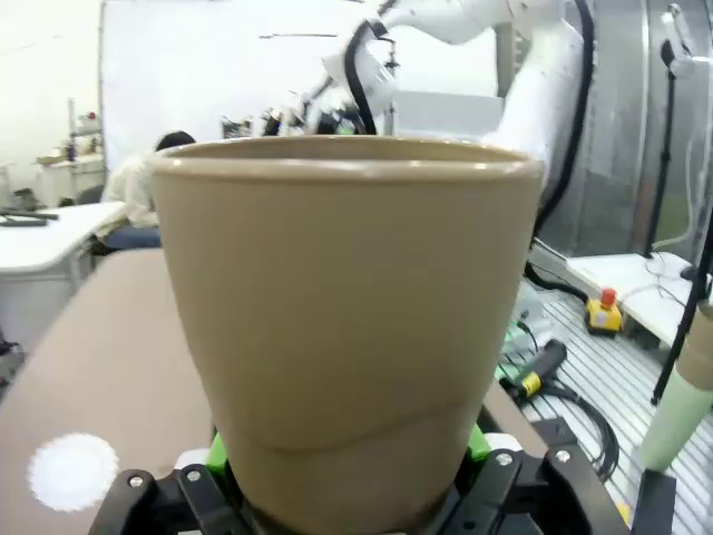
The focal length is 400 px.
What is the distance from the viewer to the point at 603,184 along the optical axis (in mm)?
2893

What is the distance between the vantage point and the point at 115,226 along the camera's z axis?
6.645 ft

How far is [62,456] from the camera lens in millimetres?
284

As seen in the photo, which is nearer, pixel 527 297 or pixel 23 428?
pixel 23 428

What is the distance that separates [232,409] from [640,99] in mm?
3389

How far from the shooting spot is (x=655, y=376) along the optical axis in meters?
0.643

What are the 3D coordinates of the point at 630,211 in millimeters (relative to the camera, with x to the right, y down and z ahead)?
(2171, -472, 2640)

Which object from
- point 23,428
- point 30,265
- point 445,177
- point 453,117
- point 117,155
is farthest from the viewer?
point 117,155

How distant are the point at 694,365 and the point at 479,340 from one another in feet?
1.710

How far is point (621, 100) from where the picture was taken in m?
2.488

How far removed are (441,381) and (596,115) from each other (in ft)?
11.939

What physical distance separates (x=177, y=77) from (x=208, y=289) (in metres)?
3.313

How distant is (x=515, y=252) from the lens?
0.212 ft

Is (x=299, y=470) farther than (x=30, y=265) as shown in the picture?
No

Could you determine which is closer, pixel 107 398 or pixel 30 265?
pixel 107 398

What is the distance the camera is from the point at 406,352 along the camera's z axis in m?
0.062

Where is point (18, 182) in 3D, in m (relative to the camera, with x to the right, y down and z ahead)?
(-4.231, -1.119, 3.715)

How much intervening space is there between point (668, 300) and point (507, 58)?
12.458 feet

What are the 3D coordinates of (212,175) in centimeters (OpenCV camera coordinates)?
(-1.9, -1.3, 5.1)

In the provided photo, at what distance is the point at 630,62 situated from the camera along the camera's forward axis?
7.494ft

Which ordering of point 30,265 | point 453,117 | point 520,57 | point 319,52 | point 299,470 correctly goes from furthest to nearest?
1. point 520,57
2. point 319,52
3. point 453,117
4. point 30,265
5. point 299,470

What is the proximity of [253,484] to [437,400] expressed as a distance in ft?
0.161

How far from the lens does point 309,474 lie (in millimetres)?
75
